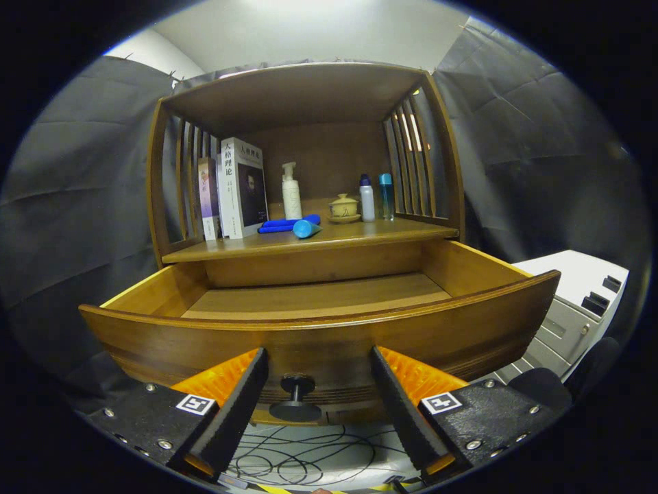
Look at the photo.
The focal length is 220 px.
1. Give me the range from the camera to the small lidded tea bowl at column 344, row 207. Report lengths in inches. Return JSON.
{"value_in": 21.1}
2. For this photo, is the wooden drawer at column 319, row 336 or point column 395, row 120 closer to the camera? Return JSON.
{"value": "wooden drawer at column 319, row 336"}
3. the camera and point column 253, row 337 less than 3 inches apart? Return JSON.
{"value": false}
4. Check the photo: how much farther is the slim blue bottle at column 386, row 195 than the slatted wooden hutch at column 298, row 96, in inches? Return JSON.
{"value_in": 6.7}
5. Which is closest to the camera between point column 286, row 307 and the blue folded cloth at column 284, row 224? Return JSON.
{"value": "point column 286, row 307"}
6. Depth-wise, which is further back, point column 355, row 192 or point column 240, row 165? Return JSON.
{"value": "point column 355, row 192"}
